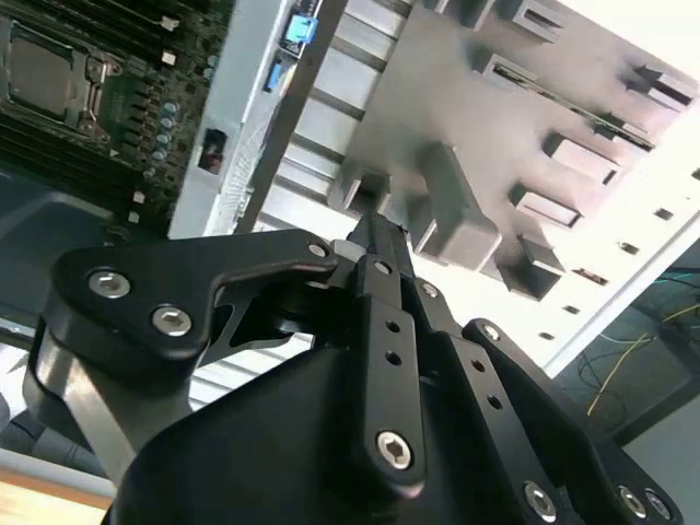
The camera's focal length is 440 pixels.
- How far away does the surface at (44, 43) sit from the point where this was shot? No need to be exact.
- 30 cm
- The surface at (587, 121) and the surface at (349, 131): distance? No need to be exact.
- 18 cm
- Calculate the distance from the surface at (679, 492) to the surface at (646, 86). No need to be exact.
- 179 cm
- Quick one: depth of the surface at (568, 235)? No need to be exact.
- 38 cm
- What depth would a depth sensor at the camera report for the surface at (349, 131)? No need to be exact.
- 35 cm
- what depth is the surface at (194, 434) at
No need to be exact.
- 6 cm
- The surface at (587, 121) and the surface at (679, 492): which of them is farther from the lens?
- the surface at (679, 492)
